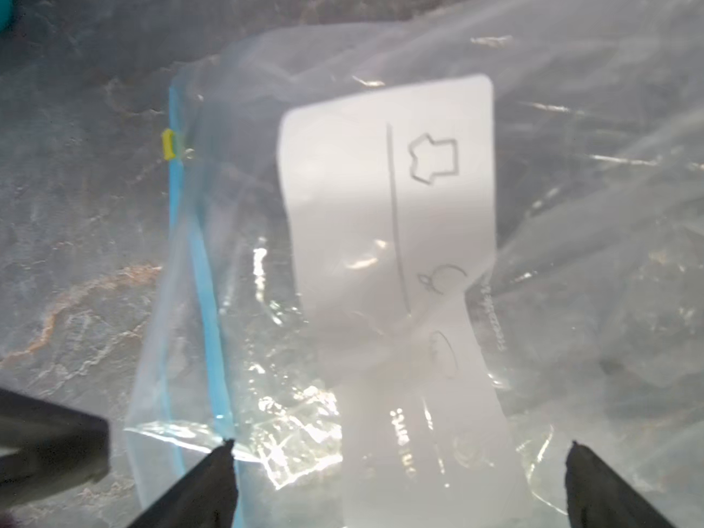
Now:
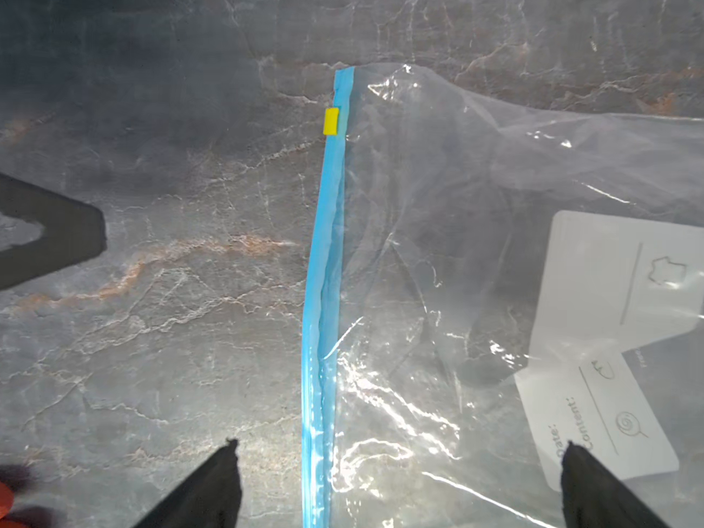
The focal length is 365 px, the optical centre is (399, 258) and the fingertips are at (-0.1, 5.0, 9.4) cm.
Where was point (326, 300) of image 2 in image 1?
[206, 317]
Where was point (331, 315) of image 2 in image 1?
[214, 331]
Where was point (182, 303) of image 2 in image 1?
[91, 345]
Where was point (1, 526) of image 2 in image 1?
out of view
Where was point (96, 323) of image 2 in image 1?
[31, 377]
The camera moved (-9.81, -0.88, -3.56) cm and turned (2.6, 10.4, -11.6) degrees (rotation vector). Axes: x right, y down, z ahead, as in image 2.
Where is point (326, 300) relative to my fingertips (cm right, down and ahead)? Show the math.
Same point in image 1: (206, 317)
Lens distortion: small
Without the rotation = (206, 317) rotated by (-2.6, -10.4, 11.6) degrees = (98, 290)
Parallax in x = 98 - 326 = -228 px
Pixels from centre = 98 - 399 = -301 px
Depth = (focal length * move right - pixels from centre * move ahead) / parallax = (365 * (-9.81) - (-301) * (-3.56)) / (-228) = (-3580.65 - 1071.56) / (-228) = -4652.21 / (-228) = 20.4 cm
Right of the camera = (x - centre x) * depth / focal length = (326 - 399) * 20.4 / 365 = -4.1 cm
Down from the camera = (y - centre y) * depth / focal length = (300 - 258) * 20.4 / 365 = 2.3 cm
From the fingertips = (right, down, depth) - fingertips = (-4.1, 2.3, 20.4) - (-0.1, 5.0, 9.4) = (-4.0, -2.7, 11.0) cm
Between the fingers? no
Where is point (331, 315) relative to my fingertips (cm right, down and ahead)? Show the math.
Same point in image 1: (214, 331)
Lens distortion: small
Without the rotation = (214, 331) rotated by (-2.6, -10.4, 11.6) degrees = (105, 307)
Parallax in x = 105 - 331 = -226 px
Pixels from centre = 105 - 399 = -294 px
Depth = (focal length * move right - pixels from centre * move ahead) / parallax = (365 * (-9.81) - (-294) * (-3.56)) / (-226) = (-3580.65 - 1046.64) / (-226) = -4627.29 / (-226) = 20.5 cm
Right of the camera: about -3.8 cm
Down from the camera: about 3.0 cm
From the fingertips = (right, down, depth) - fingertips = (-3.8, 3.0, 20.5) - (-0.1, 5.0, 9.4) = (-3.7, -2.0, 11.1) cm
Between the fingers? no
